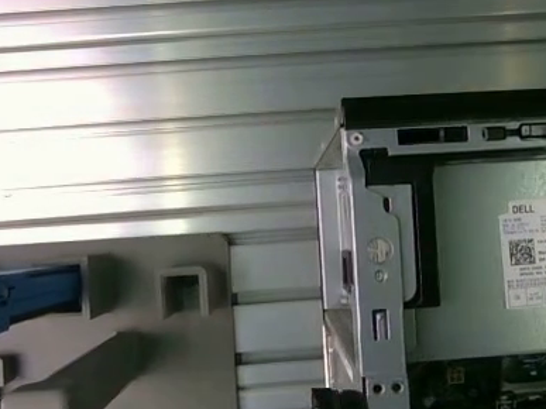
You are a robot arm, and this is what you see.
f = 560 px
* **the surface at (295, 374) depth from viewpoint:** 0.371 m
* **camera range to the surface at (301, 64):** 0.379 m
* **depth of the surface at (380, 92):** 0.378 m
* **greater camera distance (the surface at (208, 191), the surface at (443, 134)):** the surface at (208, 191)
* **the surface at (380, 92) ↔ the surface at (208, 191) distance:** 0.135 m
